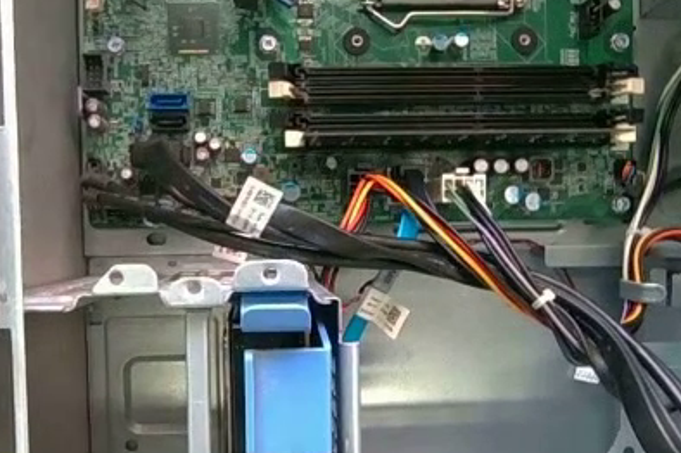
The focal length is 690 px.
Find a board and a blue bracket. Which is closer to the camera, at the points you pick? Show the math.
Board: pixel (170, 31), depth ≈ 29.6 cm
Blue bracket: pixel (289, 382), depth ≈ 16.4 cm
Compare the depths: 16.4 < 29.6
Closer: blue bracket
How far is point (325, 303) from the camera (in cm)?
16.9
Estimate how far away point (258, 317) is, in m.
0.16
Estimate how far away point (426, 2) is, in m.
0.30
